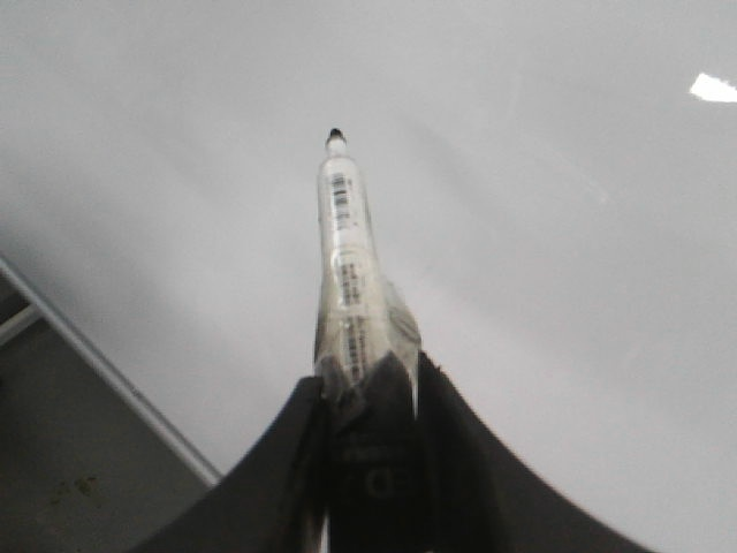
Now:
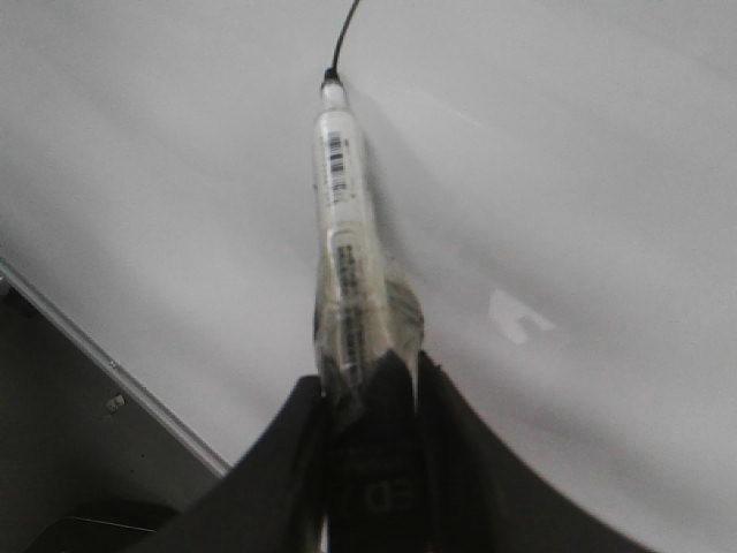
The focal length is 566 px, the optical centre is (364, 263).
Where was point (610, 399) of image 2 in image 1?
[514, 369]
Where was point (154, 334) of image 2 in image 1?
[186, 357]
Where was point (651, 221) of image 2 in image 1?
[532, 256]
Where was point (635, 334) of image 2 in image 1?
[526, 324]
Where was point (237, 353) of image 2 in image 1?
[257, 365]
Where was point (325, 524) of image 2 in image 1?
on the gripper
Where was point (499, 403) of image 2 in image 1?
hidden
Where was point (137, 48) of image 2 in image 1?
[228, 148]
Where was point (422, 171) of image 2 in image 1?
[408, 228]
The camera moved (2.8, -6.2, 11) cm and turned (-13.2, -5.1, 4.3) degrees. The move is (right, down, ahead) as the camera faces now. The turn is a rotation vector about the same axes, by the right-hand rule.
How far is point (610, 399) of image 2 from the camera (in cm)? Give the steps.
Match in image 1: (514, 369)
Lens distortion: small
With the camera's turn undone = (514, 369) rotated by (13.2, 5.1, -4.3) degrees = (570, 225)
Parallax in y = 225 - 399 = -174 px
Pixels from centre = 225 - 263 = -38 px
Depth = (focal length · move down - pixels from centre · move ahead) / parallax = (566 · (-6.2) - (-38) · 11) / (-174) = (-3509.2 - (-418)) / (-174) = -3091.2 / (-174) = 17.8 cm
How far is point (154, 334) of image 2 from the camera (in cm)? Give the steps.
Match in image 1: (186, 357)
Lens distortion: small
With the camera's turn undone = (186, 357) rotated by (13.2, 5.1, -4.3) degrees = (245, 236)
Parallax in y = 236 - 334 = -98 px
Pixels from centre = 236 - 263 = -27 px
Depth = (focal length · move down - pixels from centre · move ahead) / parallax = (566 · (-6.2) - (-27) · 11) / (-98) = (-3509.2 - (-297)) / (-98) = -3212.2 / (-98) = 32.8 cm
